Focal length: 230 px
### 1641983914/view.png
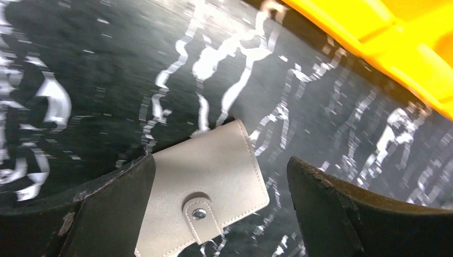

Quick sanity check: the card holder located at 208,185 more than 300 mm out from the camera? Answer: No
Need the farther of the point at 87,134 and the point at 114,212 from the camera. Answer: The point at 87,134
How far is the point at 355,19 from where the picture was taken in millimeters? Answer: Roughly 128 mm
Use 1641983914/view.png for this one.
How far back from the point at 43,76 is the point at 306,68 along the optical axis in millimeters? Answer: Roughly 57 mm
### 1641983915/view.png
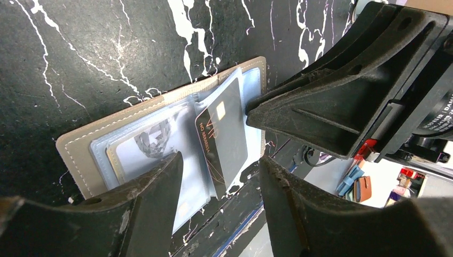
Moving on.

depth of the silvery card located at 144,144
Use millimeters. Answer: Roughly 130 mm
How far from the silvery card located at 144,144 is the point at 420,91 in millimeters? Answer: Roughly 166 mm
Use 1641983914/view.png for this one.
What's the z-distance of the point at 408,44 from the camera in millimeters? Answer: Roughly 138 mm
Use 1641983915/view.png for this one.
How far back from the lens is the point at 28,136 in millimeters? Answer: Roughly 96 mm
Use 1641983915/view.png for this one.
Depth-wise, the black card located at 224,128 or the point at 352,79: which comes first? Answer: The point at 352,79
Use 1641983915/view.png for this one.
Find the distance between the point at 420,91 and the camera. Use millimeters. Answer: Roughly 137 mm
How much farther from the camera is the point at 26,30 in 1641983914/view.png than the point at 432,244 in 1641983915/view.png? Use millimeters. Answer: 80 mm
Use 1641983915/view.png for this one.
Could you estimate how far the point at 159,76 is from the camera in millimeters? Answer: Roughly 132 mm
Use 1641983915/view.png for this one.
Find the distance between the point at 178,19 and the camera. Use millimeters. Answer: Roughly 127 mm
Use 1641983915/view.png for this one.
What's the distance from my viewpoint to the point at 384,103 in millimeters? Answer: Roughly 145 mm
